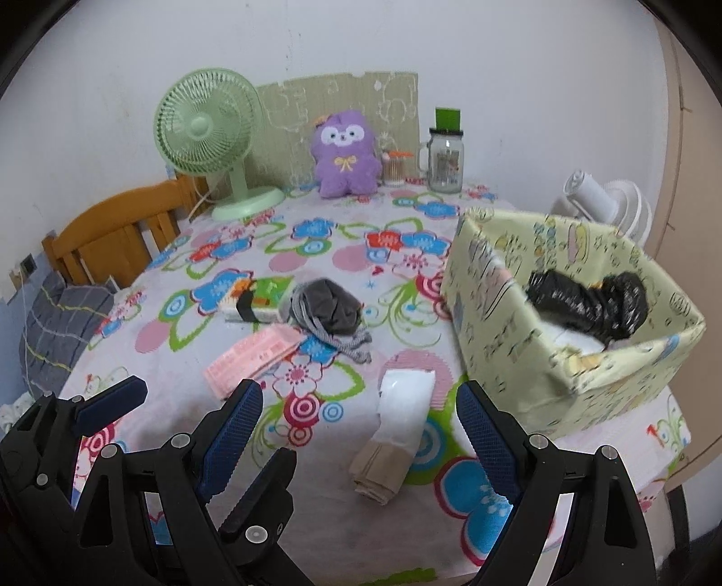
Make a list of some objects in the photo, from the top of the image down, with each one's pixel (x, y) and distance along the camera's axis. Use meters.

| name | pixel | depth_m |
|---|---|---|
| green electric fan | [208, 121] | 0.338 |
| purple plush toy | [342, 148] | 0.490 |
| glass mason jar | [444, 172] | 0.497 |
| cotton swab container | [394, 173] | 0.559 |
| gray drawstring pouch | [322, 307] | 0.208 |
| pink packet | [253, 355] | 0.217 |
| yellow fabric storage box | [553, 391] | 0.089 |

